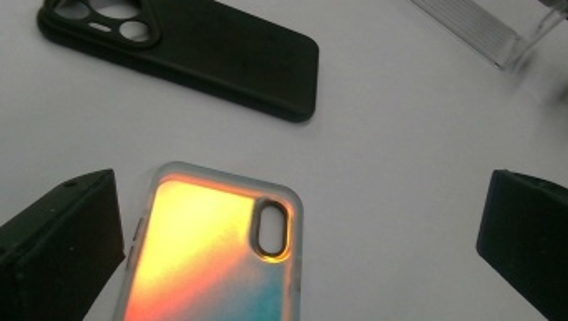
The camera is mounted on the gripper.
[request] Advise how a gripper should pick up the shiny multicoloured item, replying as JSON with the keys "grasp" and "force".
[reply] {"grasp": "close on the two long side edges, near the middle", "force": "gentle"}
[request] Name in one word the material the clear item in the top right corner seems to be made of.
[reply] plastic
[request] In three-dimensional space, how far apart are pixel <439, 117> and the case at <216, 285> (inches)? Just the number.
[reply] 8.5
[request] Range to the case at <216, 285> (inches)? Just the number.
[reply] 6.1
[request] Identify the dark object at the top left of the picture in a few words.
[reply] a black phone case
